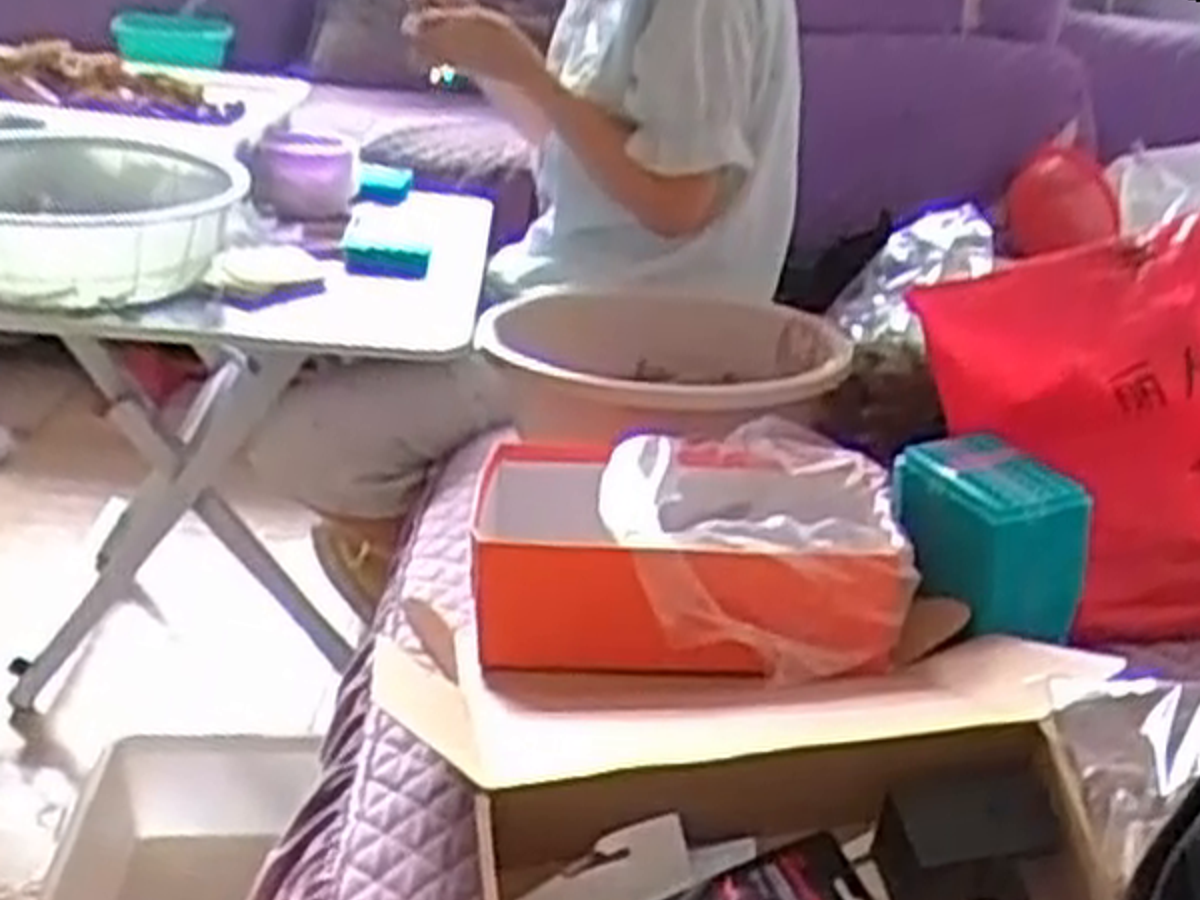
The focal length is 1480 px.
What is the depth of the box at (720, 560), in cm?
110.8
